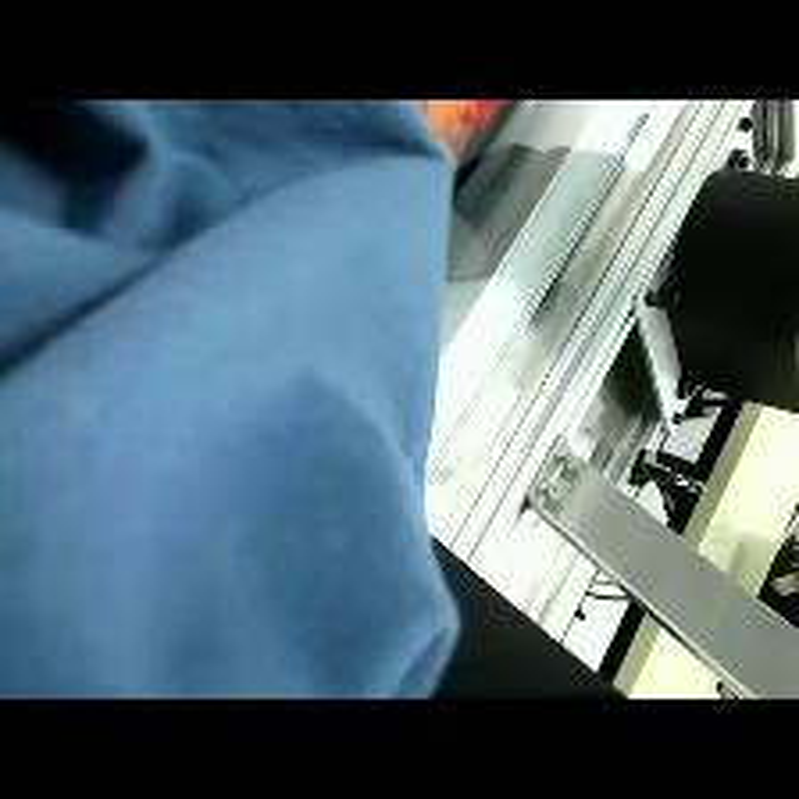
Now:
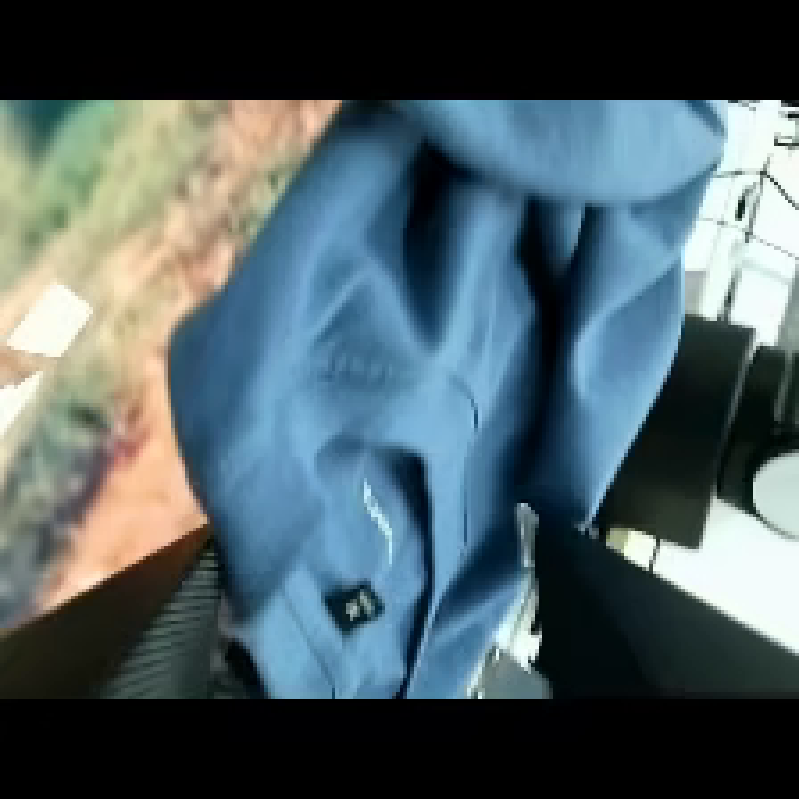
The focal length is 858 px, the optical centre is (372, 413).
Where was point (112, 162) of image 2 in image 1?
out of view
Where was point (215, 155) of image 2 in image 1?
out of view
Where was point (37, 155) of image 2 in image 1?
out of view
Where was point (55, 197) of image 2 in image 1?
out of view
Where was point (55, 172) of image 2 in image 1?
out of view
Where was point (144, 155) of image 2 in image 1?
out of view
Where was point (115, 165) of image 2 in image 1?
out of view
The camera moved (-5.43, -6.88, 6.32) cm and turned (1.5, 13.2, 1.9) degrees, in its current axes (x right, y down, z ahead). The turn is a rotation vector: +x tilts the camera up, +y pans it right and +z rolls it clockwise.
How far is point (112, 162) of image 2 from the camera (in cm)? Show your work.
Same point in image 1: out of view, so can't triangulate
Depth ≈ 17.2 cm
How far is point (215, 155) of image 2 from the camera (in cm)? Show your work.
Same point in image 1: out of view, so can't triangulate
Depth ≈ 19.8 cm
